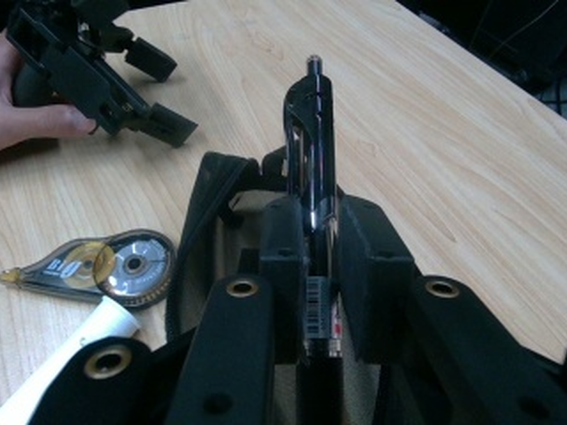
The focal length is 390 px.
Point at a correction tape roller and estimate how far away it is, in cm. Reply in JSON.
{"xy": [116, 266], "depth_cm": 22.7}
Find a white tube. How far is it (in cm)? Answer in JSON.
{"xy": [110, 323], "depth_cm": 19.4}
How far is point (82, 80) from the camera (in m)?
0.24
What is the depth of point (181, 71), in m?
0.38
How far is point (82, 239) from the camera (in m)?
0.24
